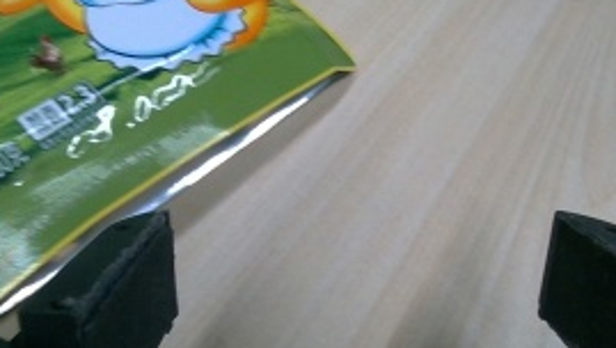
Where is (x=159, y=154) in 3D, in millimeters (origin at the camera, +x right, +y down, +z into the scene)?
(-35, -4, 120)

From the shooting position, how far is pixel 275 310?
0.398ft

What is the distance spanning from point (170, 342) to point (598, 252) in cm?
9.2

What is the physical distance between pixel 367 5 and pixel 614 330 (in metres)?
0.137

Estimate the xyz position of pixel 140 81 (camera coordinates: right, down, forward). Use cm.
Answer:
(-4.2, -2.3, 12.8)

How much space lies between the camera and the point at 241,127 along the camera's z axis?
0.135 meters

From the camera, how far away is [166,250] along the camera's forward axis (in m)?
0.089

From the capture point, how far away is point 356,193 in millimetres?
140

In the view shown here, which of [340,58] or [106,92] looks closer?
[106,92]

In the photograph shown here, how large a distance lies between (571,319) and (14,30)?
14.6 cm

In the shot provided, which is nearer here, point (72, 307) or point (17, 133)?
point (72, 307)

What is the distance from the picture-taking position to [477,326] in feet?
0.398

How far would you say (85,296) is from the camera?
2.50 inches

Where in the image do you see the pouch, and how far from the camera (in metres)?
[26,83], 0.124 metres

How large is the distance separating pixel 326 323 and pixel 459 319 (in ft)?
0.110

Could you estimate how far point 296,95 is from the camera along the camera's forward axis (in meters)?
0.143

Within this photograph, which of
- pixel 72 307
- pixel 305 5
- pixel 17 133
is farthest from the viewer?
pixel 305 5

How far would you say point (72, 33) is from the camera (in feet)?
0.441
